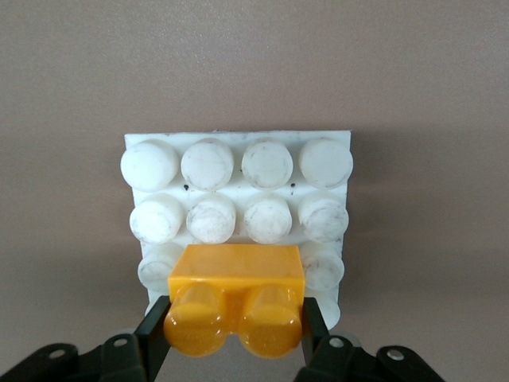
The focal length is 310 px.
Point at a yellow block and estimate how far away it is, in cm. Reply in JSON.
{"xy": [237, 299], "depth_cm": 14.4}
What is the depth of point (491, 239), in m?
0.202
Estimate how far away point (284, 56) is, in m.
0.166
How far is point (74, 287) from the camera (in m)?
0.219
